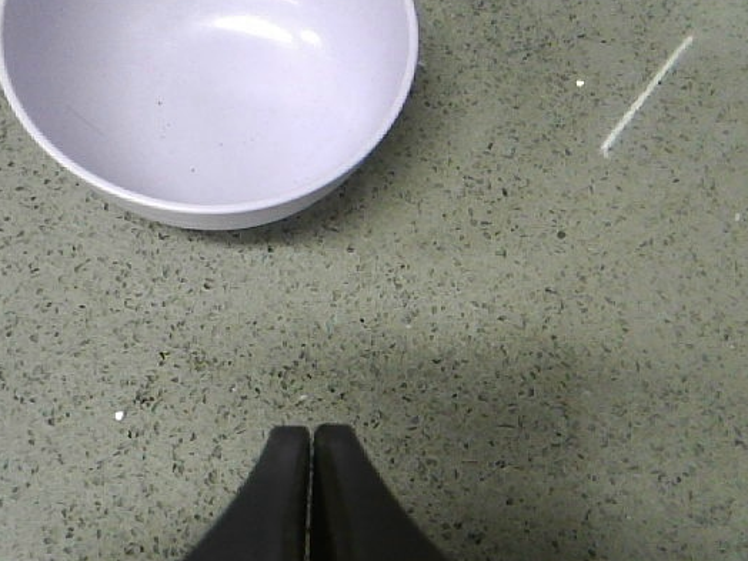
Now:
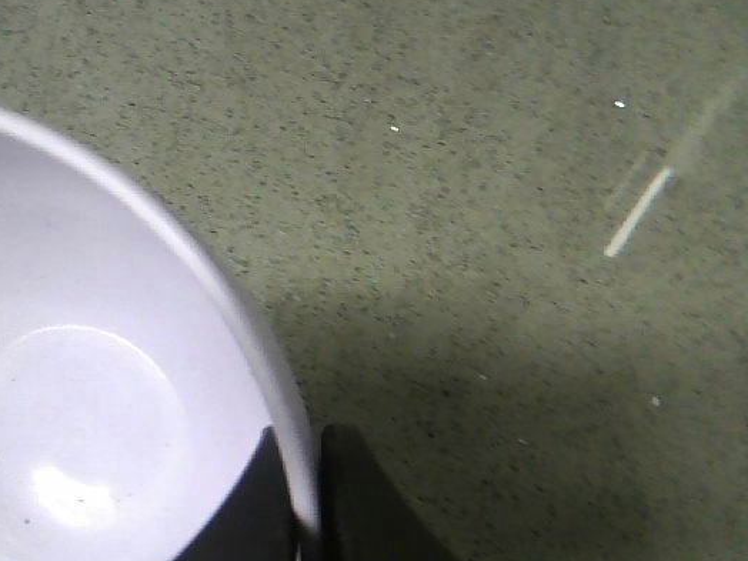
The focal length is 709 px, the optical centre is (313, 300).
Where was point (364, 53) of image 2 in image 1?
out of view
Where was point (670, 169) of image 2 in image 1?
out of view
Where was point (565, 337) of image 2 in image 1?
[640, 139]
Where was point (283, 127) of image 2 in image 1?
out of view
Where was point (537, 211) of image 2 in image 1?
[610, 3]
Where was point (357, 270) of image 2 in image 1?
hidden
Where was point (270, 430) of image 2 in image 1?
moved
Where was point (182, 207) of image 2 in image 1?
out of view
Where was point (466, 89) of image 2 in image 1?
out of view
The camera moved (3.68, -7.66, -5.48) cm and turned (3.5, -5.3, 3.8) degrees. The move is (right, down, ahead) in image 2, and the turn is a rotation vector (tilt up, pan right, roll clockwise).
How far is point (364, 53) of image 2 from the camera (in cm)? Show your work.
In image 1: out of view, so can't triangulate
Estimated depth ≈ 41.0 cm
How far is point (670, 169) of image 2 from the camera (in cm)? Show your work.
In image 1: out of view, so can't triangulate
Estimated depth ≈ 37.5 cm
